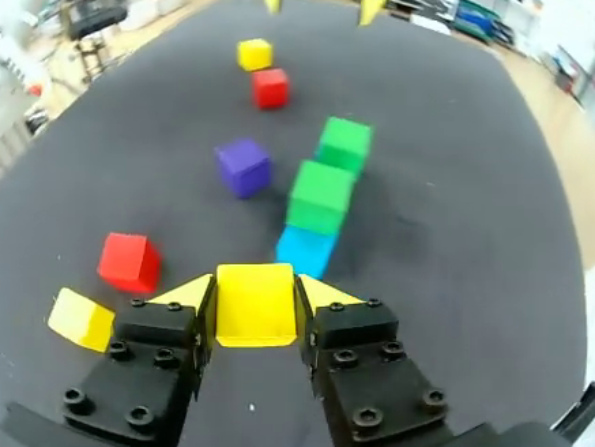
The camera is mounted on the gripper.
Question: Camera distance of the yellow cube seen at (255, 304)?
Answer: 105 millimeters

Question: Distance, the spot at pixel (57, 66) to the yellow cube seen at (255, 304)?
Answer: 3061 millimeters

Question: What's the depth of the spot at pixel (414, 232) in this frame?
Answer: 219 millimeters

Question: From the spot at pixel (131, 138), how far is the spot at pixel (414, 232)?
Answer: 279 millimeters

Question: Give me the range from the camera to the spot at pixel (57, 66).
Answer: 1677 millimeters

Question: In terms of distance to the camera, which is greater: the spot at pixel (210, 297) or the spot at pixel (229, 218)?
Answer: The spot at pixel (229, 218)

